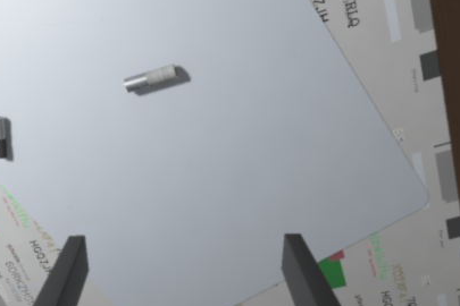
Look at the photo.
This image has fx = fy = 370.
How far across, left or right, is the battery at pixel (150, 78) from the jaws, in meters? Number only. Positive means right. -0.030
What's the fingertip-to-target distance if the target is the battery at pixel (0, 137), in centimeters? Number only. 31.1
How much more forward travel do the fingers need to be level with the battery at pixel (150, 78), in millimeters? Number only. 233
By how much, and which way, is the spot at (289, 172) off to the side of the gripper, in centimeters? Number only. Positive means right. 11.1
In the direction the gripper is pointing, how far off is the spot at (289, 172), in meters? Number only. 0.240
